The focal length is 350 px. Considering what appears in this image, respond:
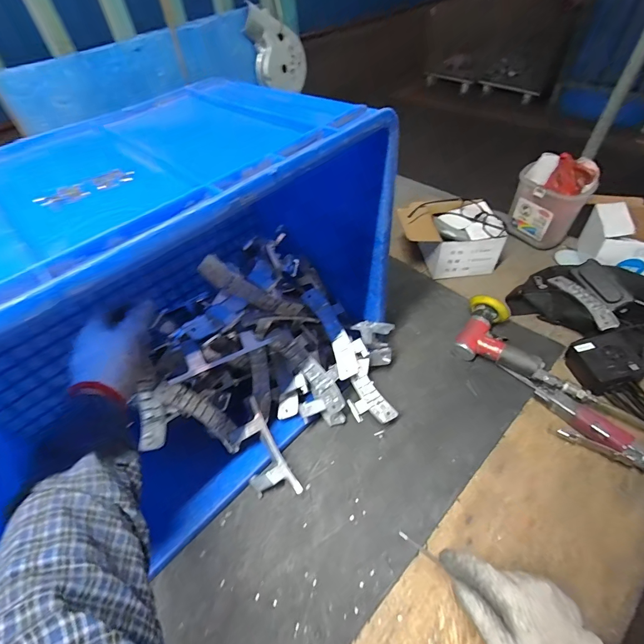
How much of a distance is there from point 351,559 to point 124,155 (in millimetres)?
521

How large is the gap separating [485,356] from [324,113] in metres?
0.458

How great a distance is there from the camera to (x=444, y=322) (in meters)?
0.664

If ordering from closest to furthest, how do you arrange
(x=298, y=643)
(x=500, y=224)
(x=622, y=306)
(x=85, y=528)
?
(x=85, y=528)
(x=298, y=643)
(x=622, y=306)
(x=500, y=224)

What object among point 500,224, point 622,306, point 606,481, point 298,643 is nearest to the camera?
point 298,643

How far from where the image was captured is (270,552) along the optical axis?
453mm

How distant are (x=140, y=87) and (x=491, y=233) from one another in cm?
74.1

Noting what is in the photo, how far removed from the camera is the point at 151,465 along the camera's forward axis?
494mm

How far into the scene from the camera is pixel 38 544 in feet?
0.753

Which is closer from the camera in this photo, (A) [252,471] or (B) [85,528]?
(B) [85,528]

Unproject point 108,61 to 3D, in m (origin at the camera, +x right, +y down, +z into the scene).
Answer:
(-0.383, -0.467, 0.622)

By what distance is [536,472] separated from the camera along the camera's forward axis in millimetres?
479

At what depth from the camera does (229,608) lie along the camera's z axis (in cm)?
41.9

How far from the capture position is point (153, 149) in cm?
33.7

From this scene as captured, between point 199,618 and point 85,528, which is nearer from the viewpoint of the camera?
point 85,528

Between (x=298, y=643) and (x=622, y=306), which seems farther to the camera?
(x=622, y=306)

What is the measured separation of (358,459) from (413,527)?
0.364 feet

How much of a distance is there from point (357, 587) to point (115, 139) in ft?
1.881

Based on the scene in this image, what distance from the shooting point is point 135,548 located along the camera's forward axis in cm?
26.8

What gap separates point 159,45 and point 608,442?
98.4 centimetres

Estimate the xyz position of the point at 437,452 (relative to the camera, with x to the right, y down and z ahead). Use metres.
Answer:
(0.172, 0.195, 0.517)

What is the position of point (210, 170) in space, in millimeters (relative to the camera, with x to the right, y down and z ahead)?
(-94, -127, 292)

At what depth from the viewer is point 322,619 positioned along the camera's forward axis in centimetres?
40.1
